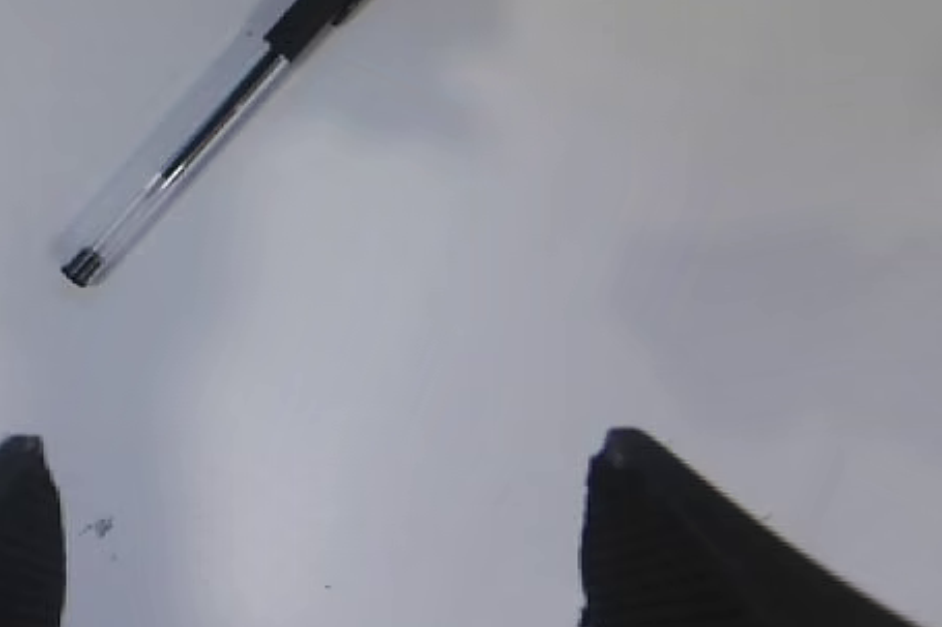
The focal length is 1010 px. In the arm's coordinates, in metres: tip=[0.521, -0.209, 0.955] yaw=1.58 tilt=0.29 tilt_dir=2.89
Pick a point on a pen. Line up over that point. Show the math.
Pen: pixel (257, 67)
Where the gripper would land: (263, 256)
Offset right in the picture ~ -0.001 m
Offset up in the picture ~ 0.052 m
Picture right, in the arm's axes = (cos(yaw), sin(yaw)) = (cos(1.58), sin(1.58)) = (-0.009, 1.000)
Picture up, in the arm's axes = (-sin(yaw), cos(yaw)) = (-1.000, -0.009)
Move = offset right * picture right + offset up * picture up = -0.001 * (-0.009, 1.000) + 0.052 * (-1.000, -0.009) = (-0.052, -0.001) m
New position = tip + move = (0.521, -0.209) + (-0.052, -0.001) = (0.469, -0.210) m
Distance to move = sqrt((-0.052)**2 + (-0.001)**2) = 0.052 m
Lined up before moving (within 0.02 m)? 0.052 >= 0.02, so no
